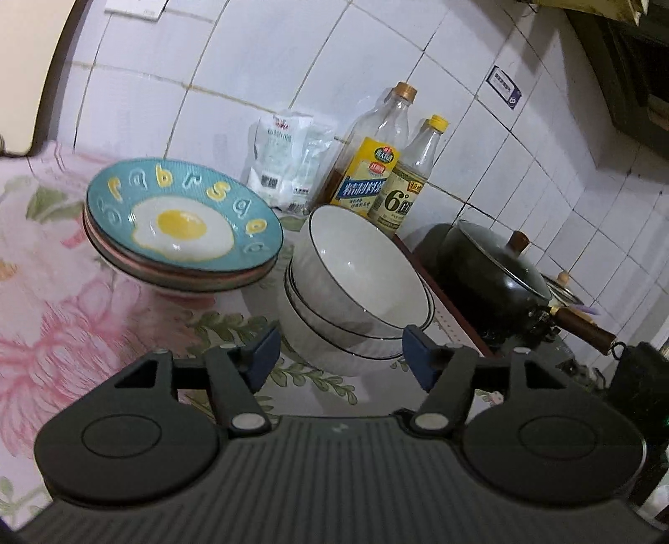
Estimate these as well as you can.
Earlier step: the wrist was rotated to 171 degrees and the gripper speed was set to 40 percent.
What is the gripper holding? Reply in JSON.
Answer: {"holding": null}
Between the lidded dark pot seen at (x=494, y=268) and pixel (x=495, y=227), which is at greater depth?
Answer: Pixel (x=495, y=227)
I want to know how far pixel (x=92, y=168) is from the camera. Report lengths in inches.
Answer: Around 11.8 in
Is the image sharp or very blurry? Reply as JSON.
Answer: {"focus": "sharp"}
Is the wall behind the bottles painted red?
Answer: No, the wall is covered in white tiles.
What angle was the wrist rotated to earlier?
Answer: The wrist was rotated to 171 degrees.
